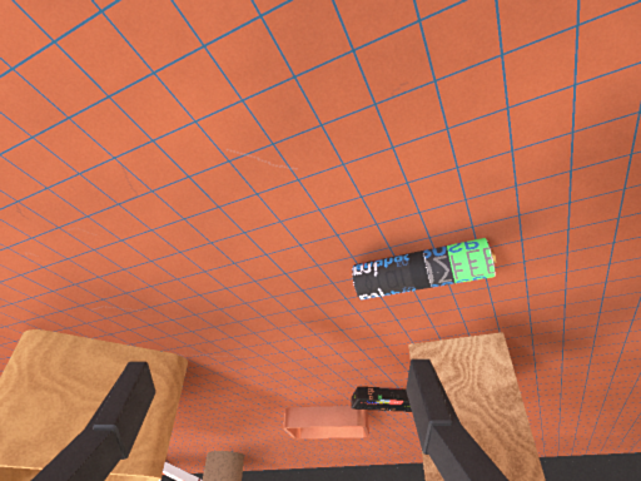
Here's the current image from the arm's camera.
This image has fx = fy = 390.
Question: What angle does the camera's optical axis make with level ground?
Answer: 37°.

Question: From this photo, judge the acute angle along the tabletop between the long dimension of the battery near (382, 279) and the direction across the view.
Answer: 22°.

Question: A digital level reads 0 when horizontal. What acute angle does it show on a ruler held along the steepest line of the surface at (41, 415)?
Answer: 90°.

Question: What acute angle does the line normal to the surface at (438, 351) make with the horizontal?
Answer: 0°.

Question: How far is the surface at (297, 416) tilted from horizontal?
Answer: 90°.

